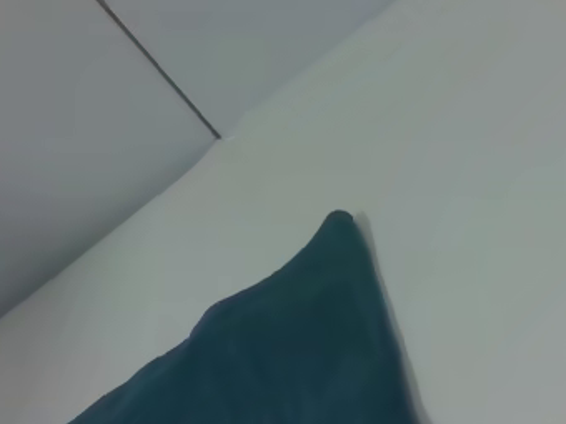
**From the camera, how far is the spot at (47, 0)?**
about 83.0 cm

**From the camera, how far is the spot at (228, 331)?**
about 59.4 cm

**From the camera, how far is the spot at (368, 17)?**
about 89.7 cm

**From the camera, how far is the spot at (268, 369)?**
about 53.5 cm

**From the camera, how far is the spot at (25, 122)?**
about 89.6 cm

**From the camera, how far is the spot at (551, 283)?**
about 44.2 cm

